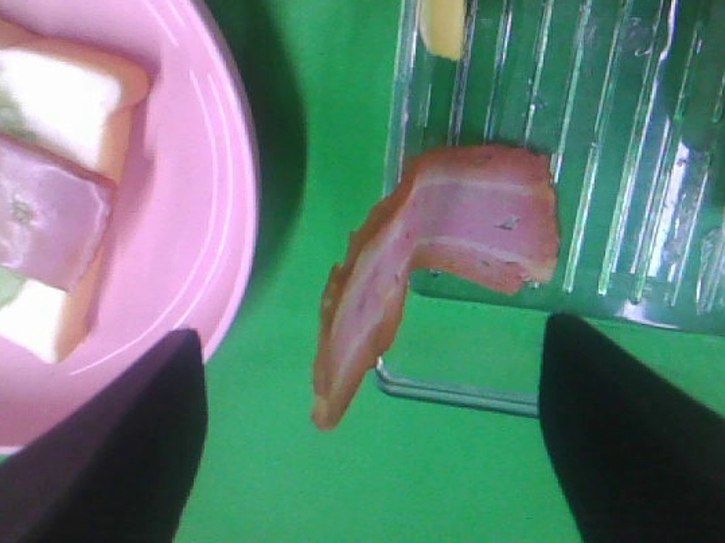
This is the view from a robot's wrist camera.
Is the bread slice at pixel x=75, y=92 less than 0.28 m from where the fingers end? (yes/no)

Yes.

How much more must the gripper move forward for its fingers to be level with the bacon strip at pixel x=471, y=213 (meters)?

0.096 m.

Lateral offset direction of the bacon strip at pixel x=471, y=213 relative to the TCP: left or right?

Right.

